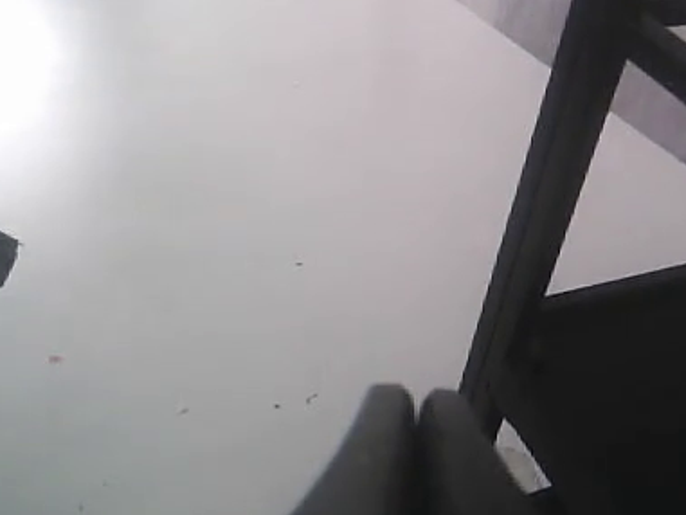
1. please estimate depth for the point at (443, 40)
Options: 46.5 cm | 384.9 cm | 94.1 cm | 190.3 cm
94.1 cm
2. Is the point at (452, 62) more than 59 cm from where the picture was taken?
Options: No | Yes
Yes
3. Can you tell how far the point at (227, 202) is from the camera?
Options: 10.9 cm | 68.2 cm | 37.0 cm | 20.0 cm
68.2 cm
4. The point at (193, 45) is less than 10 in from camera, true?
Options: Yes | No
No
